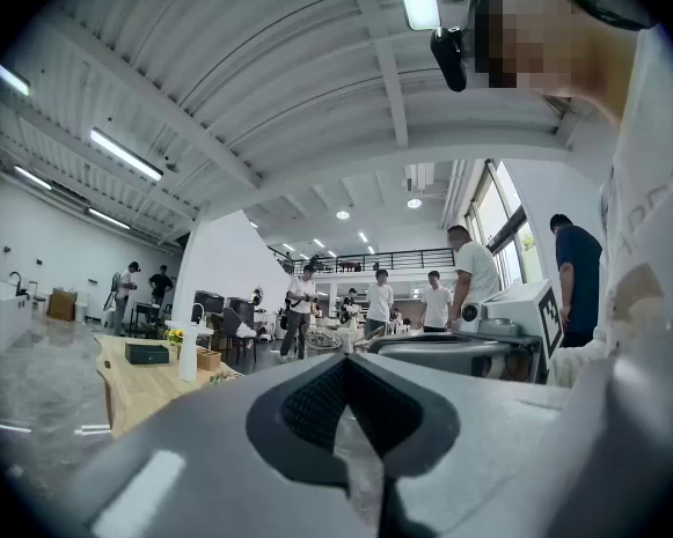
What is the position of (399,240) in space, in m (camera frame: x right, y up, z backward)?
(2.575, 1.196, -6.874)

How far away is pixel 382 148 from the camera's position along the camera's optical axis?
59.67 inches

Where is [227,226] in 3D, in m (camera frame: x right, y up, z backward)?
(-2.587, 1.009, -3.723)

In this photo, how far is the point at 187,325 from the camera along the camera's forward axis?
195.4 cm

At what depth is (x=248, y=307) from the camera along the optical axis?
3.867 metres

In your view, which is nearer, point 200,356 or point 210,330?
point 200,356

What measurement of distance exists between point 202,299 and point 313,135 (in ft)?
10.747

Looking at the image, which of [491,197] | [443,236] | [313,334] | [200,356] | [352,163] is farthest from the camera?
[443,236]

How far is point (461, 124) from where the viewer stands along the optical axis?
1181mm

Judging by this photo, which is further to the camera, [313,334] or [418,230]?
[418,230]

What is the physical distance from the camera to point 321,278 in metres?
7.216

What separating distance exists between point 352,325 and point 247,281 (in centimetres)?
329.5

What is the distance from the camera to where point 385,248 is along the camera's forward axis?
7.065 m

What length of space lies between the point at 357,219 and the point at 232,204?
5336mm

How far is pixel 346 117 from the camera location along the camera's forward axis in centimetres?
136.0

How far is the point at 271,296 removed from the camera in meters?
5.347

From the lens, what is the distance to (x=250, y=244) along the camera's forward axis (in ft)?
15.130

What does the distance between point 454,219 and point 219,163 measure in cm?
734.1

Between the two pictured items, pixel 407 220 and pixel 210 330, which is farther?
pixel 407 220

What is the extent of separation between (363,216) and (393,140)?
18.296 ft

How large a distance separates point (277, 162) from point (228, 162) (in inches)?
23.53

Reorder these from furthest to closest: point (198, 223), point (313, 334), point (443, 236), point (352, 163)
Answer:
point (443, 236)
point (198, 223)
point (313, 334)
point (352, 163)

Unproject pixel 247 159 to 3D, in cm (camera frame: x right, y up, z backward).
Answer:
(-114.1, 139.1, -186.8)
